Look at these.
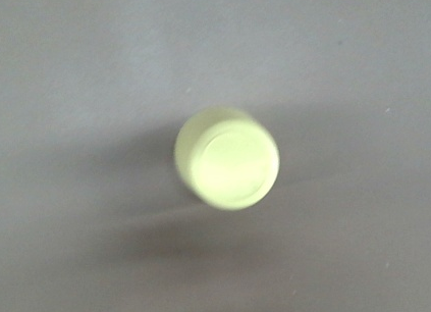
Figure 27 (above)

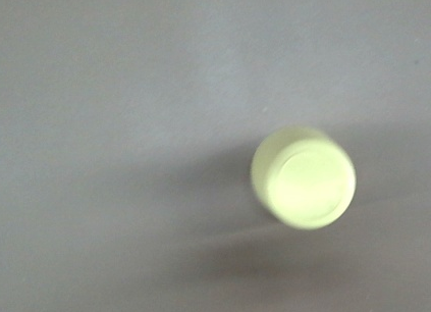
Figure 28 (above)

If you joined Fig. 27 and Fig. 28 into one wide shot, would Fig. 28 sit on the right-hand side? No.
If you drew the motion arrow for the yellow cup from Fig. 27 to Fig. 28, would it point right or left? Right.
